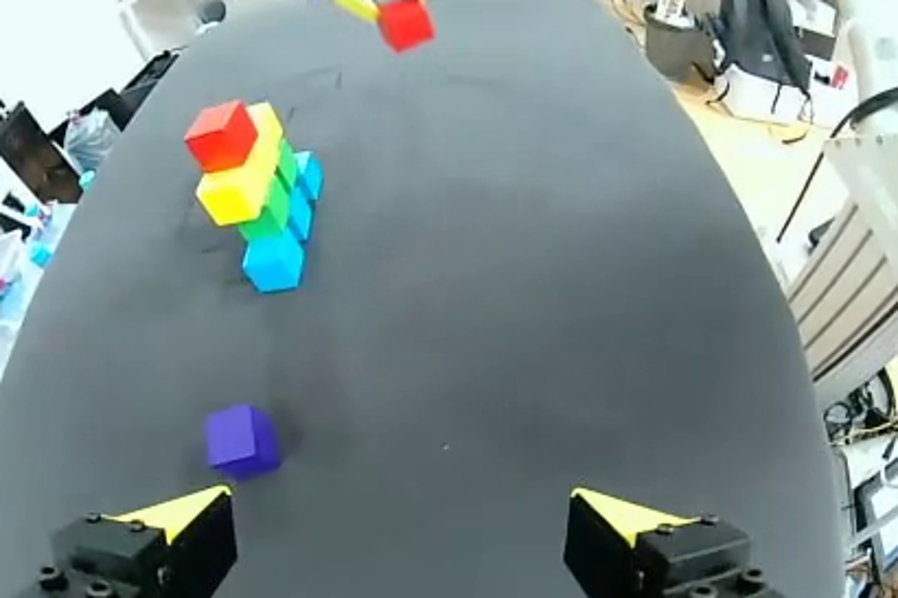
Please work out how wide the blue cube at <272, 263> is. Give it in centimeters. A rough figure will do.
around 4 cm

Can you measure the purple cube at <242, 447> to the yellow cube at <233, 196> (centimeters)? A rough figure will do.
around 14 cm

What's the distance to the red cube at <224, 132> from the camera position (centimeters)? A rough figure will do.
around 23 cm

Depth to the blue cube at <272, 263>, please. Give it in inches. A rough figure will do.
around 12 in

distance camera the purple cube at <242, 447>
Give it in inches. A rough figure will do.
around 9 in

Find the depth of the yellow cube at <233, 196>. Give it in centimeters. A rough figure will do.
around 25 cm

